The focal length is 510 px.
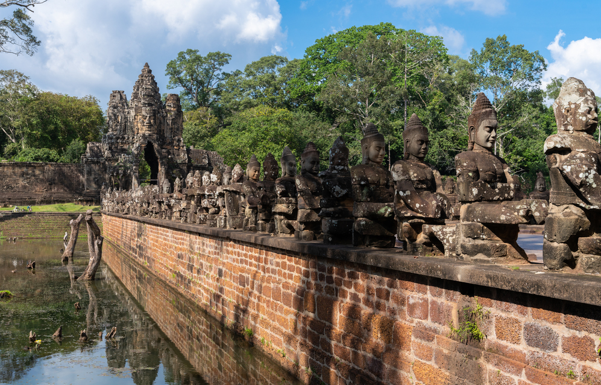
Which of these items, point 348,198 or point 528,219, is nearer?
point 528,219

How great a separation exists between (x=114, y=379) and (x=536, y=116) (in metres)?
31.7

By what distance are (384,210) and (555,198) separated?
6.55ft

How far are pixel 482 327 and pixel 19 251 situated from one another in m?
24.3

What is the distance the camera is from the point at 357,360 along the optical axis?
506 centimetres

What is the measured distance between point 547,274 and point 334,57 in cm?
3810

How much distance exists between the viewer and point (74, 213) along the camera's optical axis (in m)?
36.5

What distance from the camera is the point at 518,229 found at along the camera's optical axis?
13.2 feet

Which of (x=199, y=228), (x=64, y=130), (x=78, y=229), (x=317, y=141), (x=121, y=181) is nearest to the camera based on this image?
(x=199, y=228)

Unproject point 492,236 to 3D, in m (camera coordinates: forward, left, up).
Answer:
(3.89, -1.47, -0.34)

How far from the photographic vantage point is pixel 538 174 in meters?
16.9

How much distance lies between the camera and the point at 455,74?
3344 centimetres

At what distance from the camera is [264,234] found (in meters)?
8.10

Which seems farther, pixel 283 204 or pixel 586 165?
pixel 283 204

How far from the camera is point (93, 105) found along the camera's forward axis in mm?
64520

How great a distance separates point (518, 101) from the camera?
99.1 ft

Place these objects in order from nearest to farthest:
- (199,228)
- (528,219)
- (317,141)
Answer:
(528,219)
(199,228)
(317,141)

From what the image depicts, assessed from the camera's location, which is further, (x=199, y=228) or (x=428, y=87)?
(x=428, y=87)

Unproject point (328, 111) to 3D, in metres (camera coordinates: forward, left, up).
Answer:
(37.48, -2.09, 5.93)

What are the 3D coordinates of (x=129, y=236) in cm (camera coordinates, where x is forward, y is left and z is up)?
(2157, 724, -187)

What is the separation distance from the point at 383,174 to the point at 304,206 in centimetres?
168

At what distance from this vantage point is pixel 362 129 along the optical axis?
31.9 metres

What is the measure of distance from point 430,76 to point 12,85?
46.6 metres
